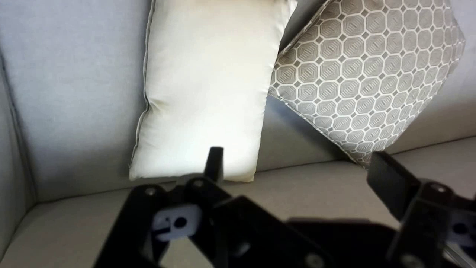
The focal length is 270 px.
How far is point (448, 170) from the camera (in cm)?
83.4
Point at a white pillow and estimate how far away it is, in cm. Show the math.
Position in the image: (208, 85)
Edge pixels: (144, 81), (266, 96)
Span in the image = √((266 − 144)² + (96 − 81)²) = 123 px
Physical span ≈ 23.7 cm
Depth = focal length × physical span / span in the image = 270 × 23.7 / 123 = 52.0 cm
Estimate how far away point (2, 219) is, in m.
0.491
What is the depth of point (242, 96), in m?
0.534
